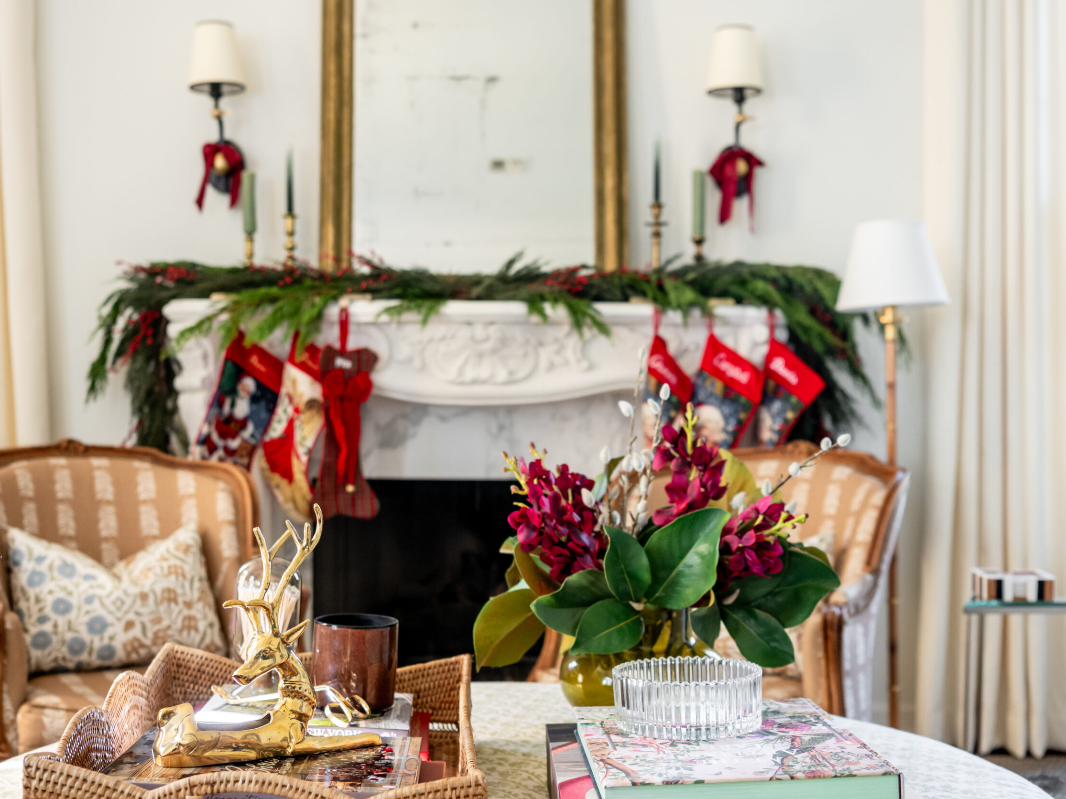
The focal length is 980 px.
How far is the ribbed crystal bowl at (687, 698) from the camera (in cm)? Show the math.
Edges: (615, 698), (762, 698)
Physical size ≈ 14.5 cm
Size in the image = 762 - 615 = 147 px
Distance from the camera = focal length × physical size / size in the image = 980 × 14.5 / 147 = 96.7 cm
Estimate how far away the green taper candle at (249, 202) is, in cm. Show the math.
Edges: (247, 170), (249, 235)
Physical size ≈ 17.9 cm
Size in the image = √((249 - 247)² + (235 - 170)²) = 65 px
Distance from the camera = focal length × physical size / size in the image = 980 × 17.9 / 65 = 269.9 cm
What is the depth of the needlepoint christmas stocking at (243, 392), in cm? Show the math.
Edges: (242, 332), (197, 458)
Physical size ≈ 35.8 cm
Size in the image = √((242 - 197)² + (458 - 332)²) = 134 px
Distance from the camera = focal length × physical size / size in the image = 980 × 35.8 / 134 = 261.8 cm
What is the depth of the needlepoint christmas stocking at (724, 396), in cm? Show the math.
Edges: (739, 354), (713, 443)
Physical size ≈ 25.4 cm
Size in the image = √((739 - 713)² + (443 - 354)²) = 93 px
Distance from the camera = focal length × physical size / size in the image = 980 × 25.4 / 93 = 267.7 cm
